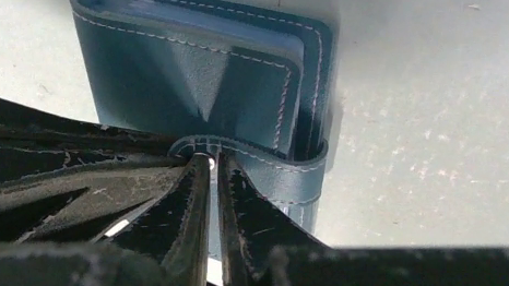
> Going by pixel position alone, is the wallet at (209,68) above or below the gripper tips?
above
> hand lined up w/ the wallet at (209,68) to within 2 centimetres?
no
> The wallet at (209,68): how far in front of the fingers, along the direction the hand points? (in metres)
0.008 metres
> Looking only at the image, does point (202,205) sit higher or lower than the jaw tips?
lower
